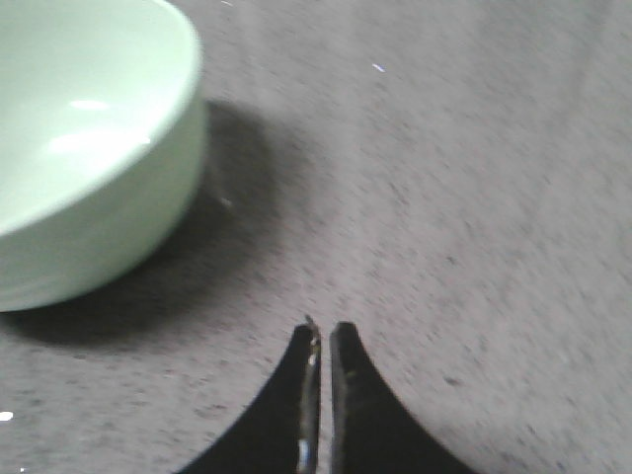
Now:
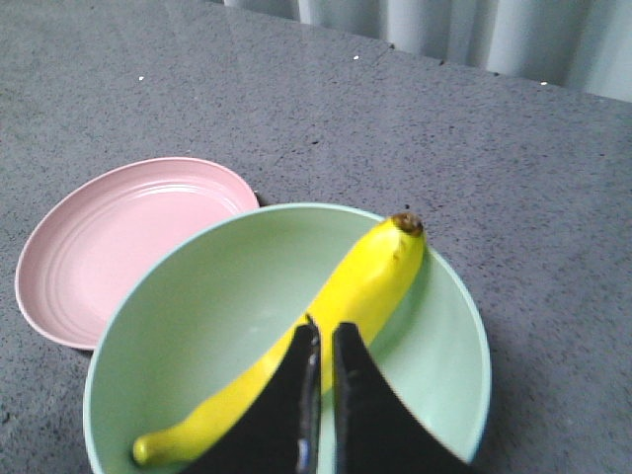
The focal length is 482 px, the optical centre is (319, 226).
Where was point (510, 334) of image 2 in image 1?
[273, 111]
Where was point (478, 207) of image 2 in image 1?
[237, 33]
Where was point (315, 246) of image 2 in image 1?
[42, 45]
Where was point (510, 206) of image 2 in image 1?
[265, 27]
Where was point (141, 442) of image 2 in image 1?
out of view
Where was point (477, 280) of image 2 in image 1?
[241, 83]
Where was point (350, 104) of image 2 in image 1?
out of view
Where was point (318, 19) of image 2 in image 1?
out of view
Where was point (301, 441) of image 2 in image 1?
on the gripper
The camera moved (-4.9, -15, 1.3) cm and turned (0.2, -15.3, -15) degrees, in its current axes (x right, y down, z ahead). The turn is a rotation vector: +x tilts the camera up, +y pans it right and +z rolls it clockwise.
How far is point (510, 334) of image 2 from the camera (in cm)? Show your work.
Same point in image 1: (273, 111)
Lens distortion: small
Without the rotation = (273, 111) rotated by (-0.2, 15.3, 15) degrees = (433, 120)
Shift in y = 120 - 334 = -214 px
Pixels from centre = 120 - 226 = -106 px
Depth = (focal length * move down - pixels from centre * move ahead) / shift = (482 * (-15) - (-106) * 1.3) / (-214) = (-7230 - (-137.8)) / (-214) = -7092.2 / (-214) = 33.1 cm
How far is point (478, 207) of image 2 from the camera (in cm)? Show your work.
Same point in image 1: (237, 33)
Lens distortion: small
Without the rotation = (237, 33) rotated by (-0.2, 15.3, 15) degrees = (418, 36)
Shift in y = 36 - 207 = -171 px
Pixels from centre = 36 - 226 = -190 px
Depth = (focal length * move down - pixels from centre * move ahead) / shift = (482 * (-15) - (-190) * 1.3) / (-171) = (-7230 - (-247)) / (-171) = -6983 / (-171) = 40.8 cm
